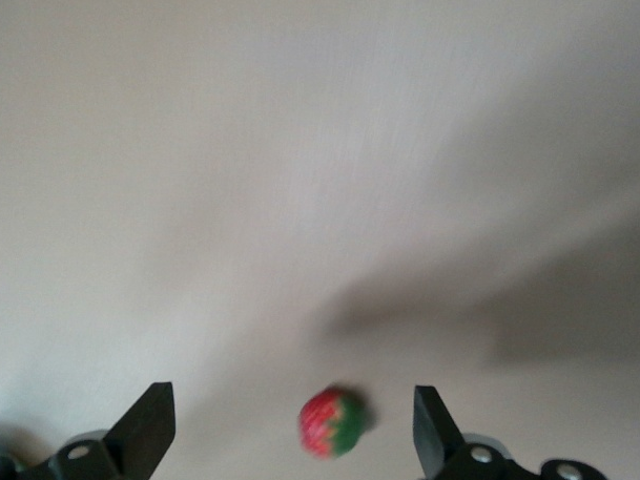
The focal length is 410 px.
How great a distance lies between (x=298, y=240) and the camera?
0.196 meters

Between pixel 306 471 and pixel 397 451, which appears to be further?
pixel 306 471

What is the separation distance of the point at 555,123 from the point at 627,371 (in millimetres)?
98

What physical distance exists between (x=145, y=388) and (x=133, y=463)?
0.167m

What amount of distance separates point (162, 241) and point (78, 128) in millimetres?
83

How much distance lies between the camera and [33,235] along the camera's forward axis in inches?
10.93

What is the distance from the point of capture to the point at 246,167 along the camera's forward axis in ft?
0.650

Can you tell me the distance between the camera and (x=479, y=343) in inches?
6.80

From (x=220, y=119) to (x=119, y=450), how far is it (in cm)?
14.5

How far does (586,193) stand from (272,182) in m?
0.129

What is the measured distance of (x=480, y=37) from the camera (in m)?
0.146

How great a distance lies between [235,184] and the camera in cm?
20.3

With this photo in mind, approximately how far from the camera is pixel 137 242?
240mm

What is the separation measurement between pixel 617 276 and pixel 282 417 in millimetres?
176

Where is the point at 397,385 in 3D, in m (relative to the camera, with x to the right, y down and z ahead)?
(0.037, 0.070, 0.193)

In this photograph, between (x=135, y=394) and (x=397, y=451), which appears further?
(x=135, y=394)

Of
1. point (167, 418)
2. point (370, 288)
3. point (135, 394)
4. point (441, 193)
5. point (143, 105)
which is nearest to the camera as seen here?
point (167, 418)

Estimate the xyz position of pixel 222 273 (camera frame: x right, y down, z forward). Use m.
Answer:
(-0.053, 0.018, 0.220)

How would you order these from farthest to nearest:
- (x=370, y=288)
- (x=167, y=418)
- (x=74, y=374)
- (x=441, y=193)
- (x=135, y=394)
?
(x=74, y=374), (x=135, y=394), (x=370, y=288), (x=441, y=193), (x=167, y=418)

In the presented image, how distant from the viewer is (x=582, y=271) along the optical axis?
150 millimetres

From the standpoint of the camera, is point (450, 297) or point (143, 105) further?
point (143, 105)

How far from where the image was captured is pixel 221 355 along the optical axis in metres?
0.234

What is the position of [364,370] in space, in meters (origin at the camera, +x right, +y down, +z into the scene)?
(0.022, 0.064, 0.199)
